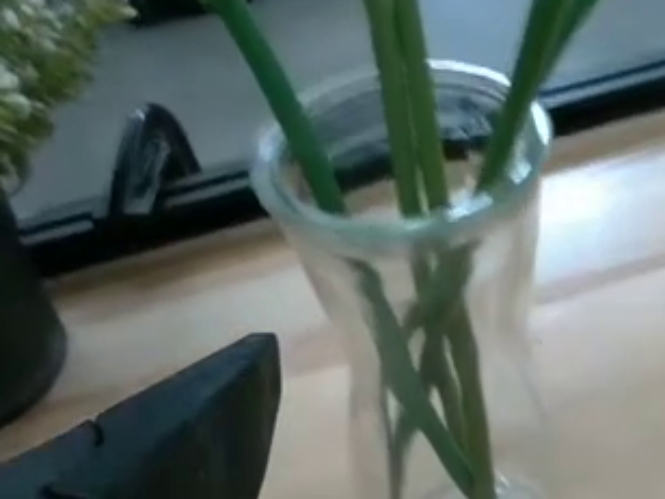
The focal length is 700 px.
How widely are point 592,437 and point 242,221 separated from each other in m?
0.18

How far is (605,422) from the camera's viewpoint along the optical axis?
0.708ft

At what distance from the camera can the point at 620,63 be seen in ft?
1.10

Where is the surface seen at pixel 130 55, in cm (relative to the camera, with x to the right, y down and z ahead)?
(-68.9, -67.5, 255.4)

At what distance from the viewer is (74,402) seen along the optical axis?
0.907 ft

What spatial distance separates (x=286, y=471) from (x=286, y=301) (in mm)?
77

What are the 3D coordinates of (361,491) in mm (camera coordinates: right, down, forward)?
(9, 75, 219)

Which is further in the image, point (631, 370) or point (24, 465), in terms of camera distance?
point (631, 370)

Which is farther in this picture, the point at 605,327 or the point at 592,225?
the point at 592,225

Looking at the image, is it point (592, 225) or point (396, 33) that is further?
point (592, 225)

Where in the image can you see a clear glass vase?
(430,379)

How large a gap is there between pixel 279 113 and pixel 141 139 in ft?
0.78

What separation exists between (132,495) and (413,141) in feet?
0.24

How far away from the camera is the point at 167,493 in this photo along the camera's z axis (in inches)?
2.96

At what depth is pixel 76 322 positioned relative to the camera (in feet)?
1.01

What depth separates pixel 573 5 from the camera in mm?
91

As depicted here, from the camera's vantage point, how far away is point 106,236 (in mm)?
320

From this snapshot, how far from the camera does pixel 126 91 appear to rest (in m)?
2.36
